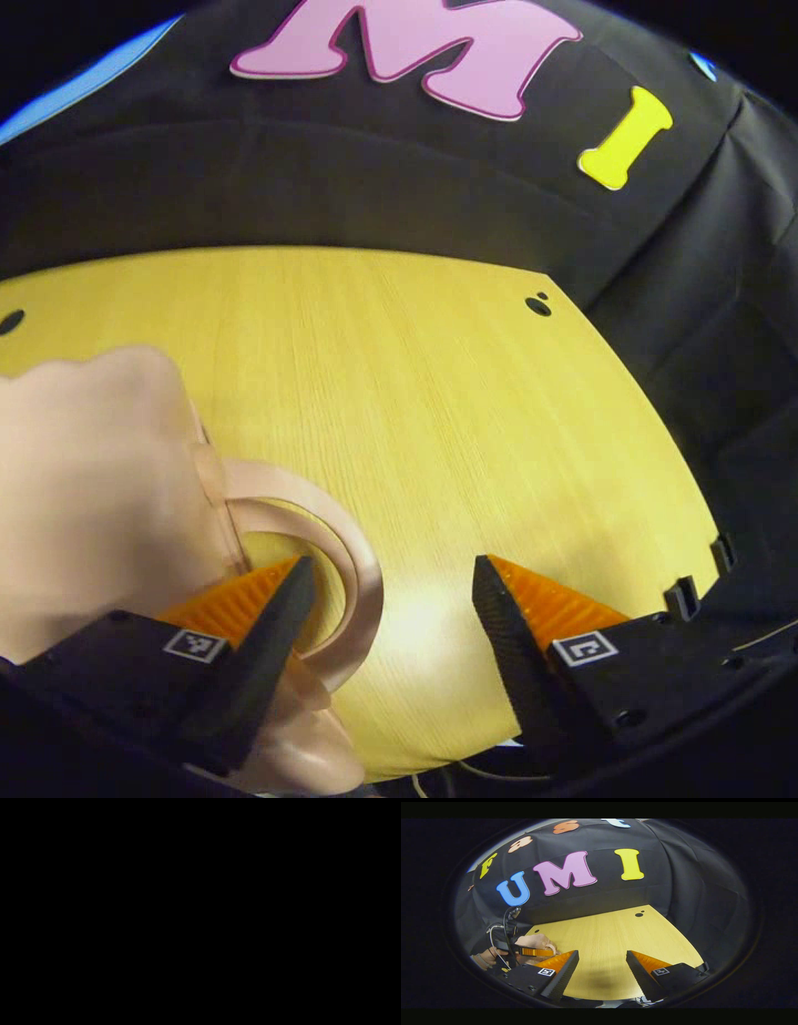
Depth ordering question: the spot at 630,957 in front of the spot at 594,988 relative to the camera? Yes
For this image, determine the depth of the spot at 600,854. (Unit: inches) 16.0
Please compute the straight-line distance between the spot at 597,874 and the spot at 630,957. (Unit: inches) 21.3
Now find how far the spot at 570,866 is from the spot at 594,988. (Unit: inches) 27.0
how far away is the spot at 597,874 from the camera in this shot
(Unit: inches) 20.0
